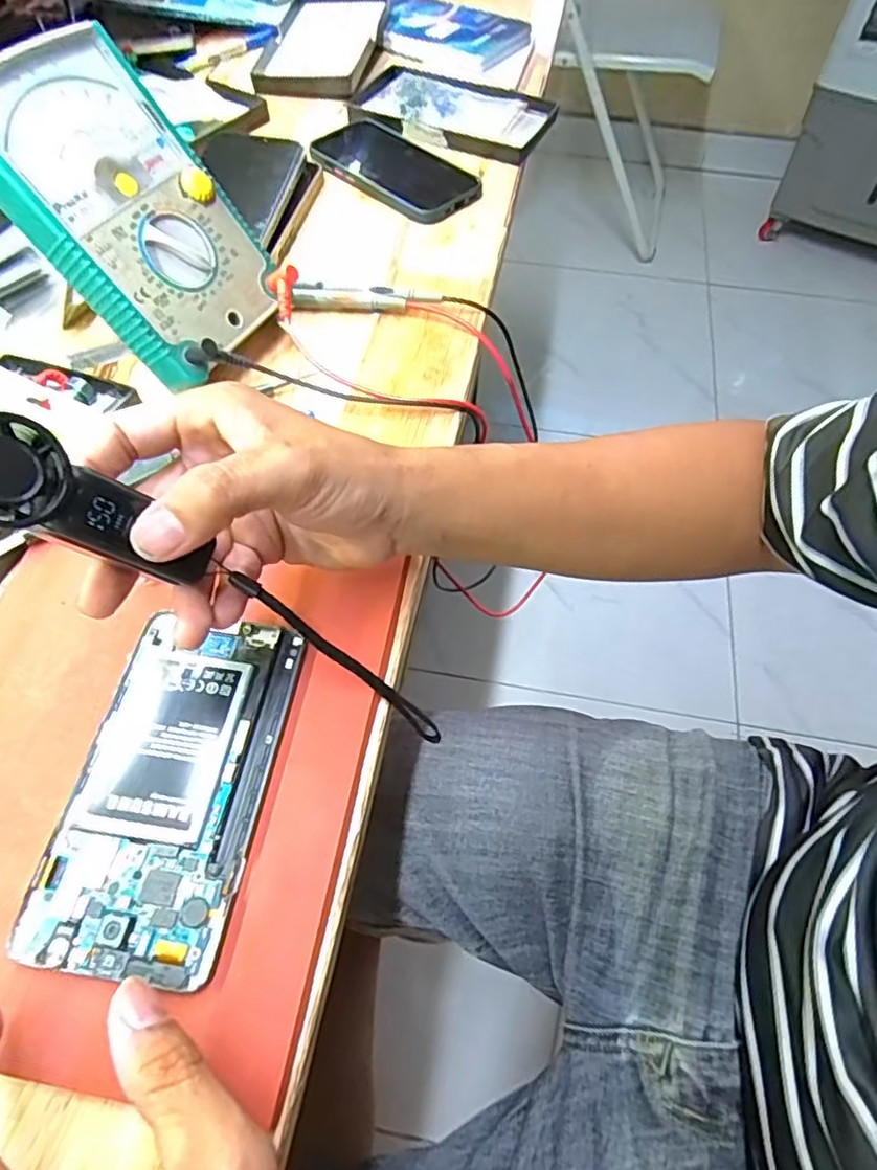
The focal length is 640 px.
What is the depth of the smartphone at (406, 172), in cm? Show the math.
Edge pixels: (327, 135), (464, 209)
True span across the line of sight ≈ 13.2 cm
Span in the image = sqrt((464 - 327)^2 + (209 - 135)^2) = 156 px
Depth = focal length * true span / span in the image = 640 * 13.2 / 156 = 54.2 cm
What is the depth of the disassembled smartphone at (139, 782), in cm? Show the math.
Edge pixels: (214, 631), (107, 982)
True span across the line of sight ≈ 15.6 cm
Span in the image = sqrt((214 - 107)^2 + (982 - 631)^2) = 367 px
Depth = focal length * true span / span in the image = 640 * 15.6 / 367 = 27.2 cm
